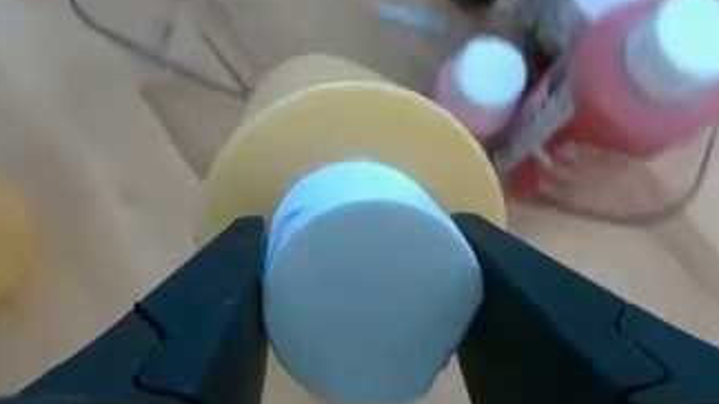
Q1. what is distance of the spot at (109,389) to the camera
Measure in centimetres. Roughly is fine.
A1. about 6 centimetres

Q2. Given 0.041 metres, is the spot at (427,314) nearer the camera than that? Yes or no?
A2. no

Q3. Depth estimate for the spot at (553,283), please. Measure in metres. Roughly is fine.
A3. about 0.09 metres

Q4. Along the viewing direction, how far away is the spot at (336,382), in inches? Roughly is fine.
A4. about 4 inches

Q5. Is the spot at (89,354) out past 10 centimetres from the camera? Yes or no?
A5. no

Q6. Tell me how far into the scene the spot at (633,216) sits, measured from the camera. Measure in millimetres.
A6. about 376 millimetres

